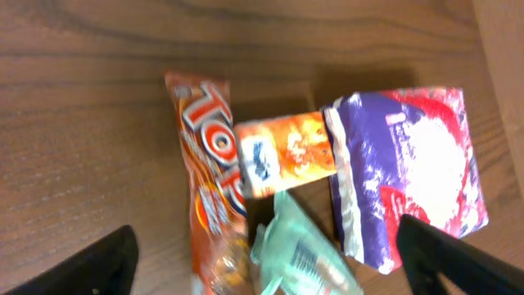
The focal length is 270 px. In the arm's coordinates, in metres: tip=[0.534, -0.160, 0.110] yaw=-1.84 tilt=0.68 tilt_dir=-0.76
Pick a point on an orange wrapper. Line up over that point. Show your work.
Orange wrapper: pixel (284, 147)
Going straight down, the gripper lands at: (215, 219)
Offset right in the picture ≈ 0.048 m
Offset up in the picture ≈ 0.048 m
Picture right, in the arm's axes = (cos(yaw), sin(yaw)) = (cos(-1.84), sin(-1.84)) = (-0.266, -0.964)
Picture up, in the arm's axes = (-sin(yaw), cos(yaw)) = (0.964, -0.266)
Move = offset right × picture right + offset up × picture up = 0.048 × (-0.266, -0.964) + 0.048 × (0.964, -0.266) = (0.034, -0.059) m
Target = tip + move = (0.534, -0.160) + (0.034, -0.059) = (0.568, -0.219) m
Distance to move = √(0.034² + (-0.059)²) = 0.068 m
Lined up before the move (within 0.02 m)? 0.068 ≥ 0.02, so no
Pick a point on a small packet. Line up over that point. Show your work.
Small packet: pixel (304, 269)
Going straight down, the gripper lands at: (215, 219)
Offset right in the picture ≈ 0.060 m
Offset up in the picture ≈ -0.033 m
Picture right, in the arm's axes = (cos(yaw), sin(yaw)) = (cos(-1.84), sin(-1.84)) = (-0.266, -0.964)
Picture up, in the arm's axes = (-sin(yaw), cos(yaw)) = (0.964, -0.266)
Move = offset right × picture right + offset up × picture up = 0.060 × (-0.266, -0.964) + (-0.033) × (0.964, -0.266) = (-0.048, -0.049) m
Target = tip + move = (0.534, -0.160) + (-0.048, -0.049) = (0.486, -0.209) m
Distance to move = √((-0.048)² + (-0.049)²) = 0.069 m
Lined up before the move (within 0.02 m)? 0.069 ≥ 0.02, so no
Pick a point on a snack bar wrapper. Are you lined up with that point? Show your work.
Snack bar wrapper: pixel (399, 132)
Going straight down, the gripper lands at: (215, 219)
Offset right in the picture ≈ 0.126 m
Offset up in the picture ≈ 0.061 m
Picture right, in the arm's axes = (cos(yaw), sin(yaw)) = (cos(-1.84), sin(-1.84)) = (-0.266, -0.964)
Picture up, in the arm's axes = (-sin(yaw), cos(yaw)) = (0.964, -0.266)
Move = offset right × picture right + offset up × picture up = 0.126 × (-0.266, -0.964) + 0.061 × (0.964, -0.266) = (0.025, -0.138) m
Target = tip + move = (0.534, -0.160) + (0.025, -0.138) = (0.559, -0.298) m
Distance to move = √(0.025² + (-0.138)²) = 0.140 m
Lined up (within 0.02 m)? 0.140 ≥ 0.02, so no
